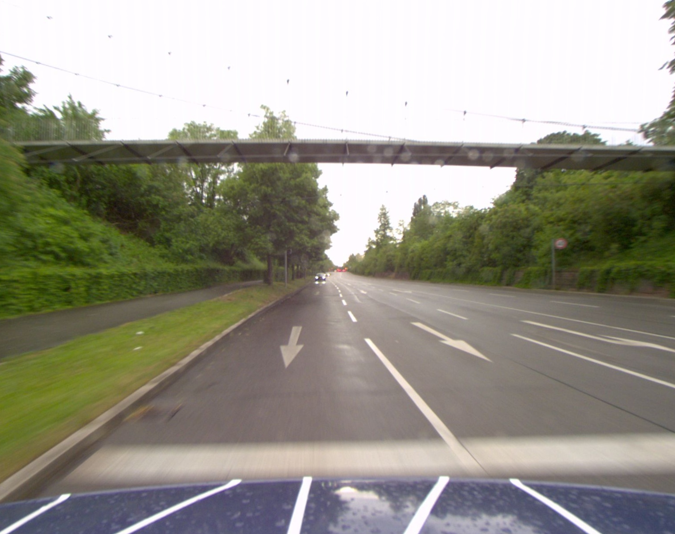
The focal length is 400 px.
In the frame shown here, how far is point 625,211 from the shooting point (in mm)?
22985

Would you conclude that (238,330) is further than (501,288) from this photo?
No

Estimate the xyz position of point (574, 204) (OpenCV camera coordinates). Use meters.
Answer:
(15.71, -4.13, 28.51)

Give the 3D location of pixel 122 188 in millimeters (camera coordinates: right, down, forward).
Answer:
(-14604, -5244, 26173)

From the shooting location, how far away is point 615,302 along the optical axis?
1912 centimetres

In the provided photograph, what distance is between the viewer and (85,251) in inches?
548

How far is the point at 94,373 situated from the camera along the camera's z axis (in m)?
6.05

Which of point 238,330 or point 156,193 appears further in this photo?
point 156,193

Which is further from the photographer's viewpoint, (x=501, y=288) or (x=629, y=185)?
(x=501, y=288)

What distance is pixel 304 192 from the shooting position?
2532 centimetres

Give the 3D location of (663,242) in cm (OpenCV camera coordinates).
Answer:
(1517, -114, 2031)

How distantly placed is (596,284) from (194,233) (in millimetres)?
25387

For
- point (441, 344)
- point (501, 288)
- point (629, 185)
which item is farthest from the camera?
point (501, 288)

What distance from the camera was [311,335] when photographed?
424 inches

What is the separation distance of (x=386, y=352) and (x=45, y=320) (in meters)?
9.38

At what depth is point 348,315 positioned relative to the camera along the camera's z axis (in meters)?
15.1

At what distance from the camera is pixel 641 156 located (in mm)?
18721

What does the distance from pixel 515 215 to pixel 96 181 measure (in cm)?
2915

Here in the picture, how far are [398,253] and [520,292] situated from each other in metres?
45.2

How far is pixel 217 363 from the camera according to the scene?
7459 millimetres

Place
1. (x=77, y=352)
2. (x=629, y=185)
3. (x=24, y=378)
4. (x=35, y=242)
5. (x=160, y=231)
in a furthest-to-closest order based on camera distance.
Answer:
(x=160, y=231)
(x=629, y=185)
(x=35, y=242)
(x=77, y=352)
(x=24, y=378)

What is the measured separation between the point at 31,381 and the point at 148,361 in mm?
1832

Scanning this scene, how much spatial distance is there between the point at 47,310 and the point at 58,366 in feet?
22.9
